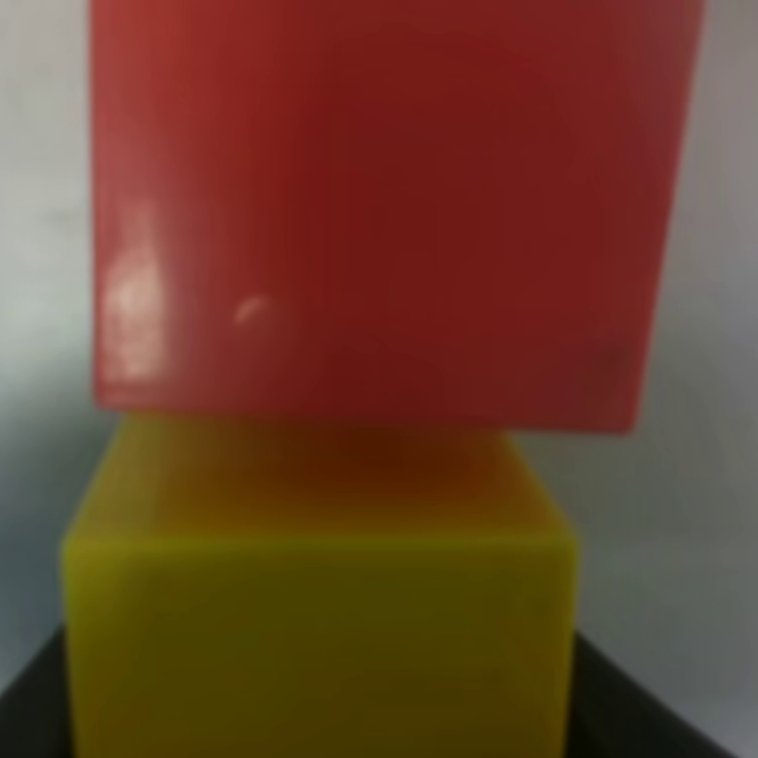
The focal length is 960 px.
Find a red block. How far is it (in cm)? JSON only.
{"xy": [378, 209], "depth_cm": 6.9}
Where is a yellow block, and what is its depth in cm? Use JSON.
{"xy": [307, 598], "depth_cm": 7.9}
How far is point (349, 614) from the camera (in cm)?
8.0
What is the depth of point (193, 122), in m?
0.068
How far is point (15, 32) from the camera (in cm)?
10.7
